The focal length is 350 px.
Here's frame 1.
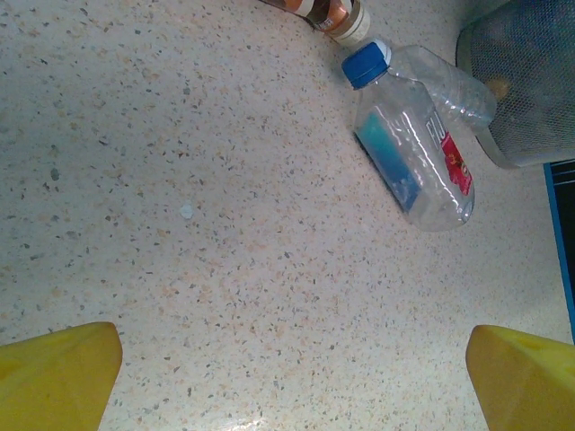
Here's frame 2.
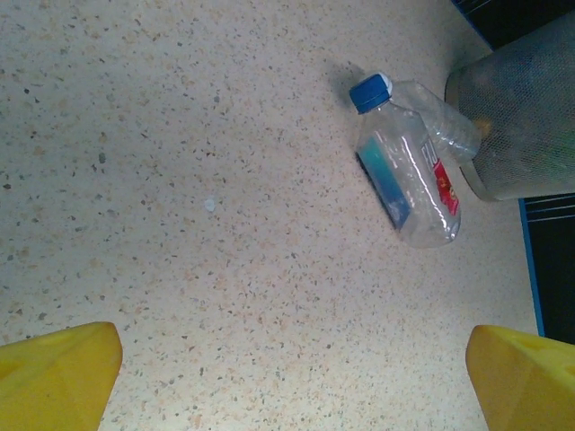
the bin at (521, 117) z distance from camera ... 41.4 cm
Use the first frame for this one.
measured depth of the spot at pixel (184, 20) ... 20.9 cm
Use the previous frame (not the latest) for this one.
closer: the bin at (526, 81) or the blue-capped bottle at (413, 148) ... the blue-capped bottle
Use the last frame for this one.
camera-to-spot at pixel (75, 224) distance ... 16.2 cm
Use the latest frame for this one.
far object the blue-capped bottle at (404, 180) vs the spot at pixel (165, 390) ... the blue-capped bottle at (404, 180)
